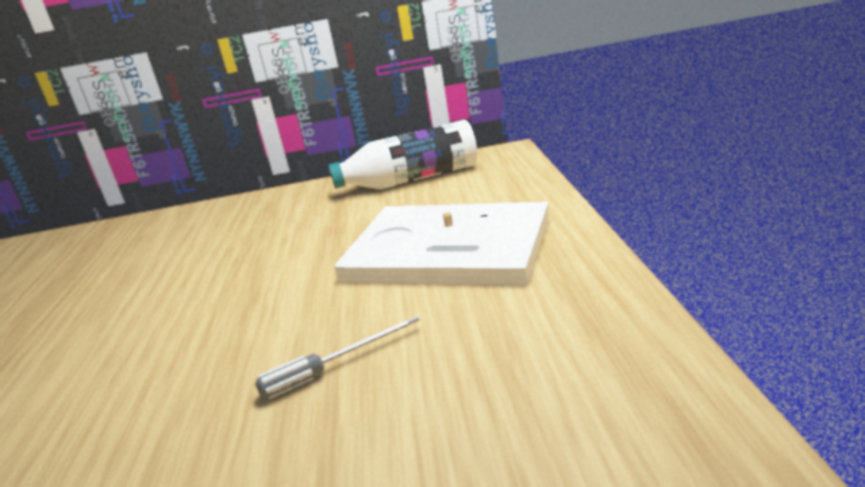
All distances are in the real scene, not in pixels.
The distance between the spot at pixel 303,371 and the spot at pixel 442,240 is 0.194 m.
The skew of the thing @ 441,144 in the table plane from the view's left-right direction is 16 deg.
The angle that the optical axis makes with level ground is 26 deg.
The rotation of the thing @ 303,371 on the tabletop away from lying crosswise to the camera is 29 deg.
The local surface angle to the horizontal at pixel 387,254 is 0 deg.
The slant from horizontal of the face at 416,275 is 90 deg.
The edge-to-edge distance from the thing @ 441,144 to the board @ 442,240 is 0.081 m.
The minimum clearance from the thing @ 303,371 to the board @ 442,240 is 0.063 m.
